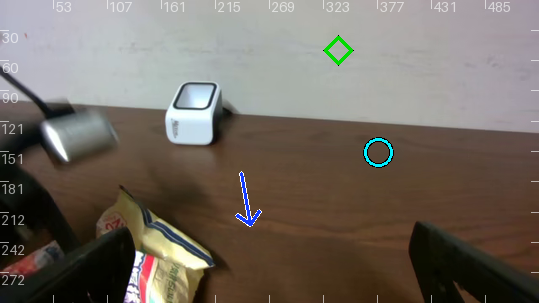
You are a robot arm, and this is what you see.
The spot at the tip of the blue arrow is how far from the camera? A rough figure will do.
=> Roughly 33 cm
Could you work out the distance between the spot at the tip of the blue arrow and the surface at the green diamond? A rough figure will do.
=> Roughly 37 cm
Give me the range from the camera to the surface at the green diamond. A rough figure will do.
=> Roughly 52 cm
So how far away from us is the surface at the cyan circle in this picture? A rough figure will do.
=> Roughly 46 cm
